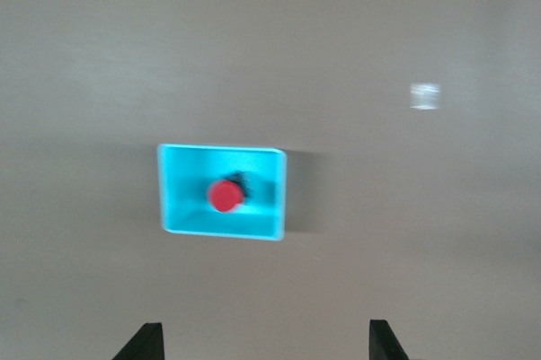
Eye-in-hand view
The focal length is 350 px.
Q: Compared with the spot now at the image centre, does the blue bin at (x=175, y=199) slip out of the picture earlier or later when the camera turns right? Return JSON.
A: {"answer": "earlier"}
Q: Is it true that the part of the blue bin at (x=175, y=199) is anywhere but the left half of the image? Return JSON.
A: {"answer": "no"}
